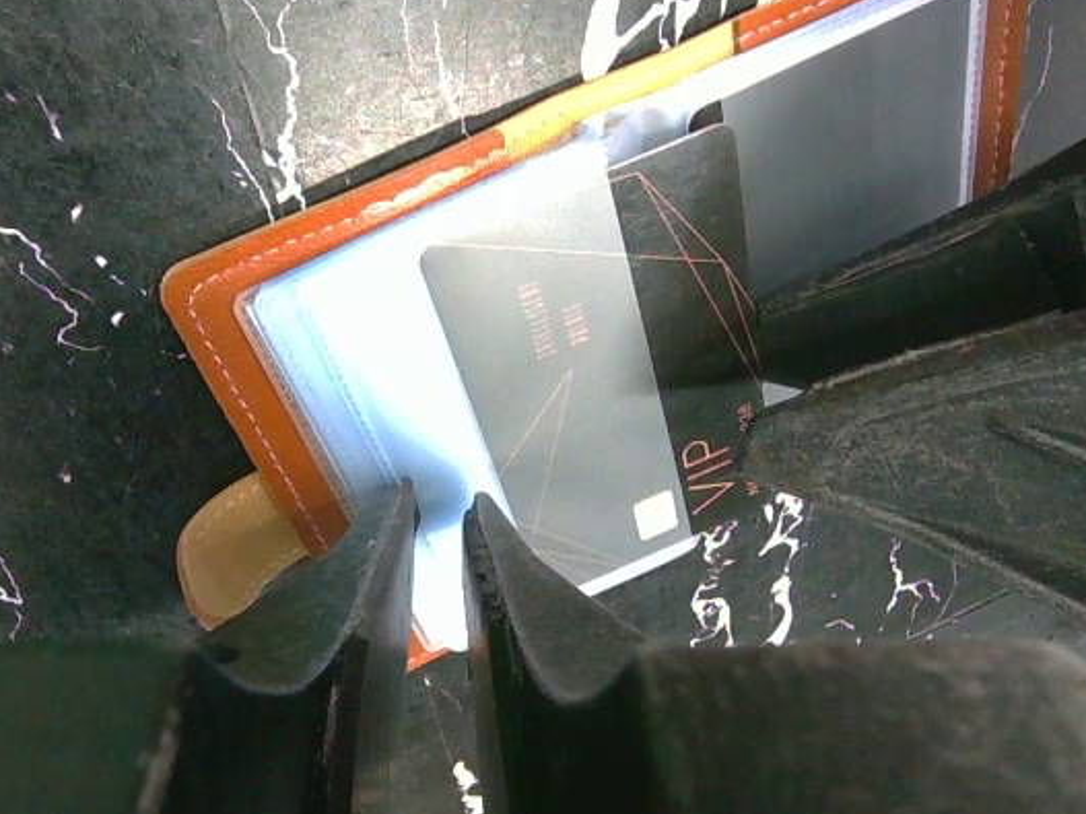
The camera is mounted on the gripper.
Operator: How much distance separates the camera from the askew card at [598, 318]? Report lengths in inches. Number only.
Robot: 5.5
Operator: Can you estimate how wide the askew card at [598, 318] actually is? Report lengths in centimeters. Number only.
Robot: 5.5
